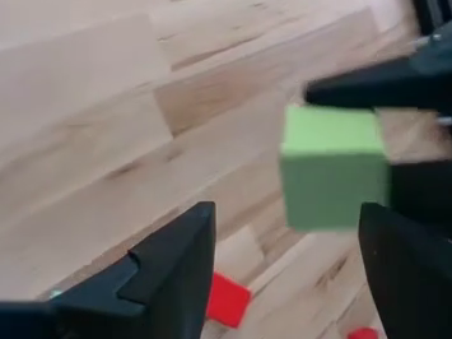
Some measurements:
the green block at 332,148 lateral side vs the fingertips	right
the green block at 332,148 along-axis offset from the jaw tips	1.8 cm
